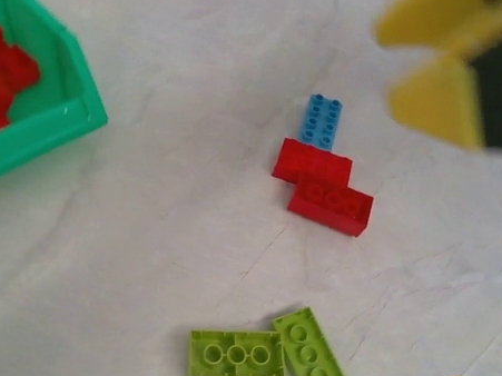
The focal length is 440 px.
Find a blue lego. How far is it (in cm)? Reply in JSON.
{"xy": [320, 124], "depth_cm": 40.0}
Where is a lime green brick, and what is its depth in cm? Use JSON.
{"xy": [313, 362], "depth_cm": 30.4}
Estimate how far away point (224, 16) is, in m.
0.48
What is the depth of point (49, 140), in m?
0.34
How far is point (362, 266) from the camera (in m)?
0.36
